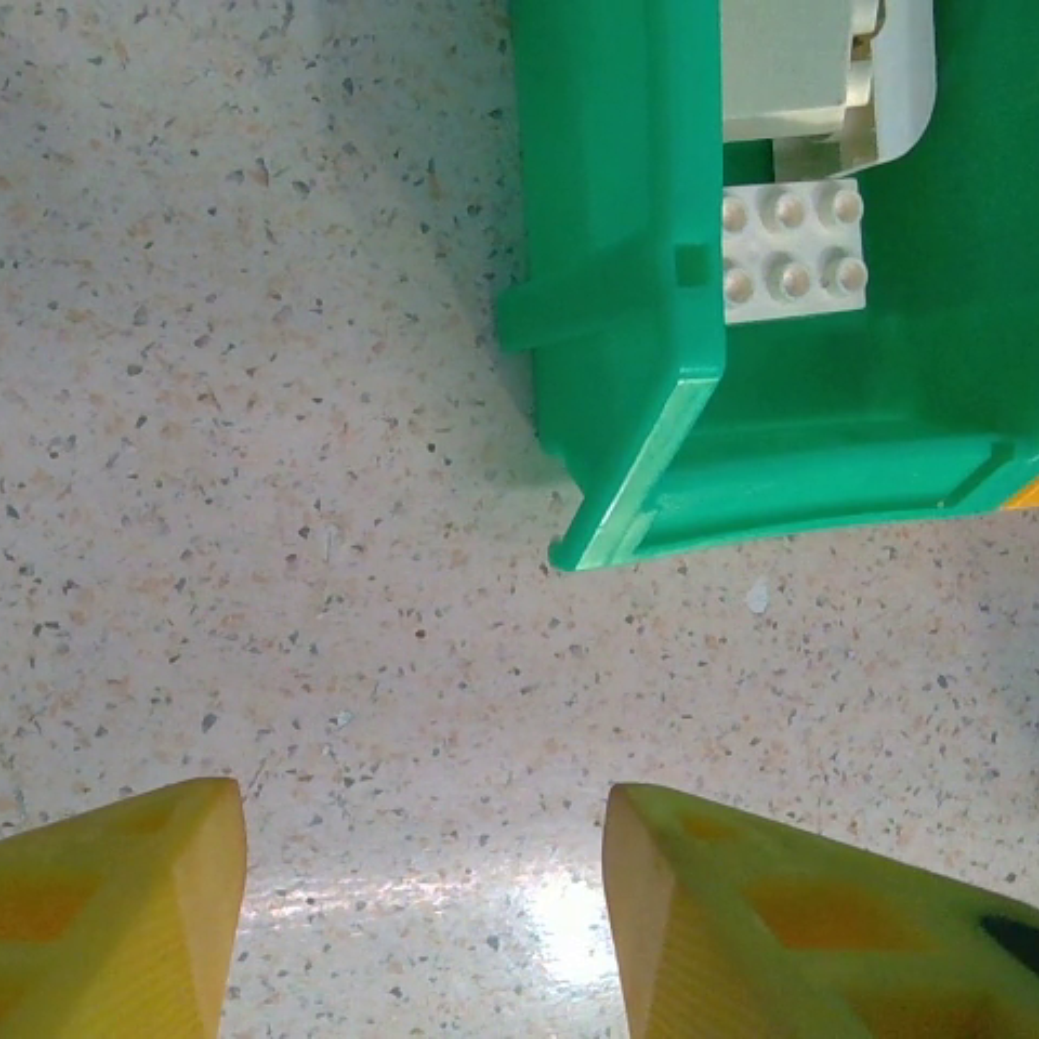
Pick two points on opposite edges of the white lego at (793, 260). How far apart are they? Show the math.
Real size ≈ 3.0 cm
Endpoints: (789, 185), (797, 314)
Size in the image = √((797 - 789)² + (314 - 185)²) = 129 px
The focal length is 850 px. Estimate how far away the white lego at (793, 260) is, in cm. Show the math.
Distance = focal length × real size / size in the image = 850 × 3.0 / 129 = 19.8 cm
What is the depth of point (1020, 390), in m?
0.192
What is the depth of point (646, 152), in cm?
13.4
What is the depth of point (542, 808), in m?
0.220
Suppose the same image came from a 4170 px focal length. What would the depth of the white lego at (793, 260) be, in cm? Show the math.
Distance = focal length × real size / size in the image = 4170 × 3.0 / 129 = 97.0 cm
